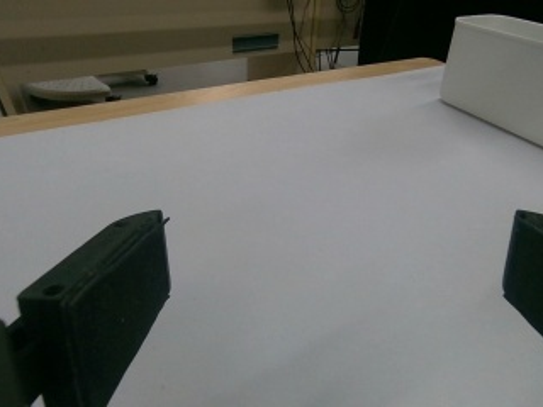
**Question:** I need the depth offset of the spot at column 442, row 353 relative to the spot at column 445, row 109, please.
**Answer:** -25.0 cm.

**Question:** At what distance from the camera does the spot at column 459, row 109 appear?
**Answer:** 43.1 cm.

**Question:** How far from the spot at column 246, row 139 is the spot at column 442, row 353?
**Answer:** 24.4 cm.

